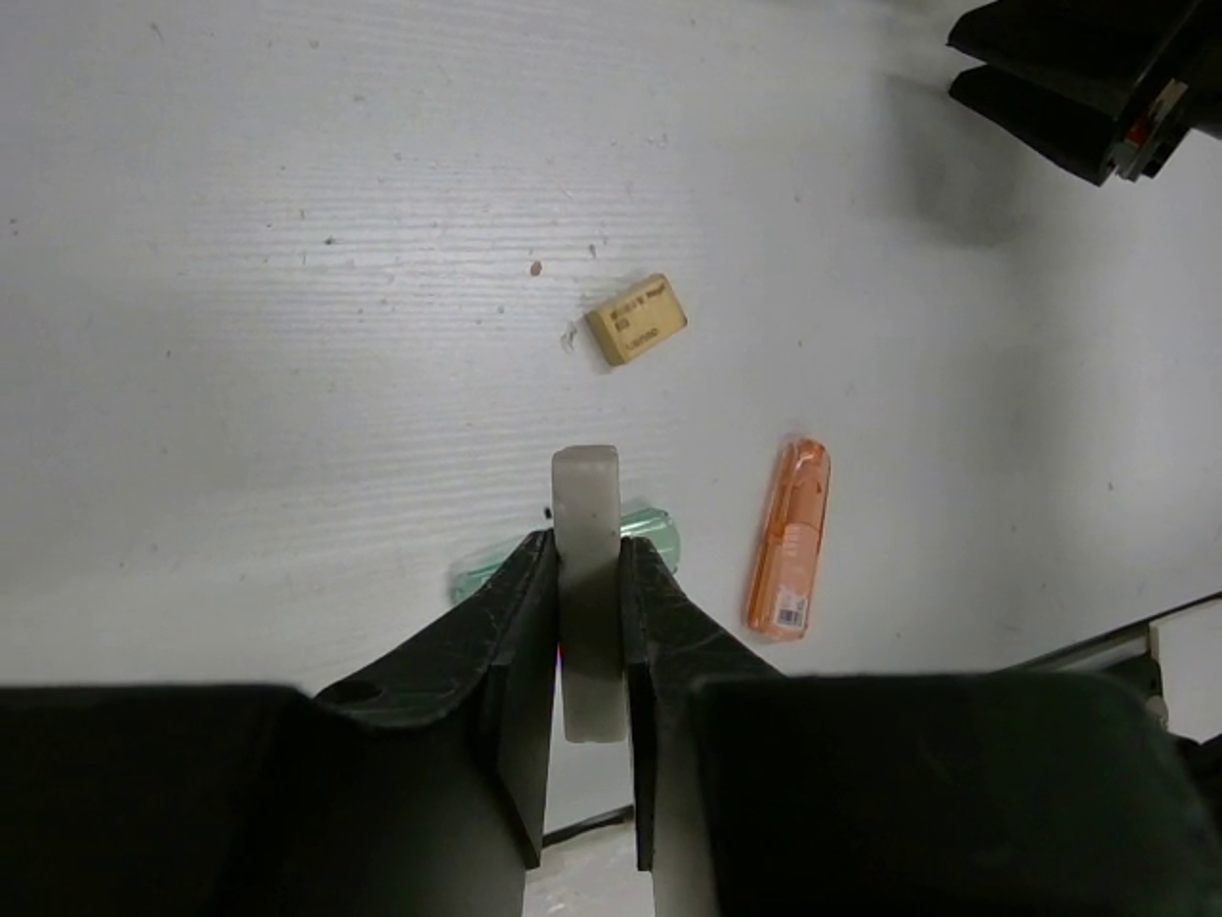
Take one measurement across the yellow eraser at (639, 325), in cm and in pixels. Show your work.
True span ≈ 2.2 cm
Edge pixels: (622, 295), (652, 346)
Span in pixels = sqrt((652 - 622)^2 + (346 - 295)^2) = 59 px
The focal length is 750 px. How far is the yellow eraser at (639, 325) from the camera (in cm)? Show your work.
Distance = focal length * true span / span in pixels = 750 * 2.2 / 59 = 28.0 cm
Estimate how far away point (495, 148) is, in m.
0.26
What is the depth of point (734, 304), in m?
0.31
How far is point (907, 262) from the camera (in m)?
0.36
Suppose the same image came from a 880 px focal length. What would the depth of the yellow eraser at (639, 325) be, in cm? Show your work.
Distance = focal length * true span / span in pixels = 880 * 2.2 / 59 = 32.8 cm
